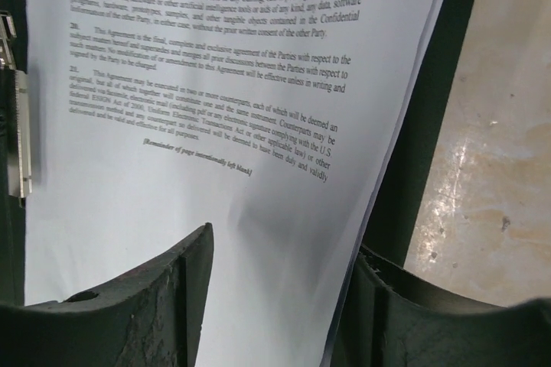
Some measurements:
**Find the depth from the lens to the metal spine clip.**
About 177 millimeters.

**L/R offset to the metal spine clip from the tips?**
Left by 139 millimeters.

